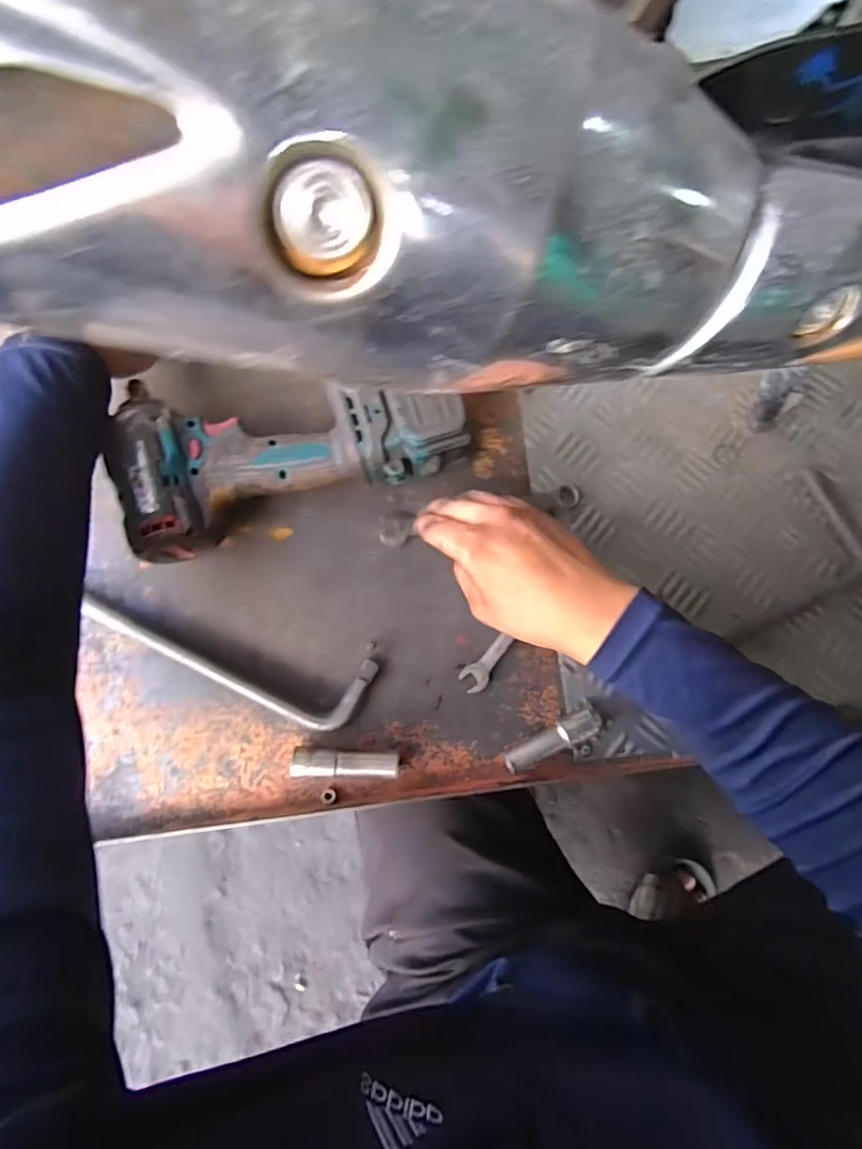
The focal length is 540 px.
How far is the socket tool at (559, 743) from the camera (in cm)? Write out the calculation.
Edges: (503, 763), (601, 717)
Real size across the line of sight ≈ 7.9 cm
Apparent size = √((601 - 503)² + (763 - 717)²) = 108 px
Depth = focal length × real size / apparent size = 540 × 7.9 / 108 = 39.5 cm
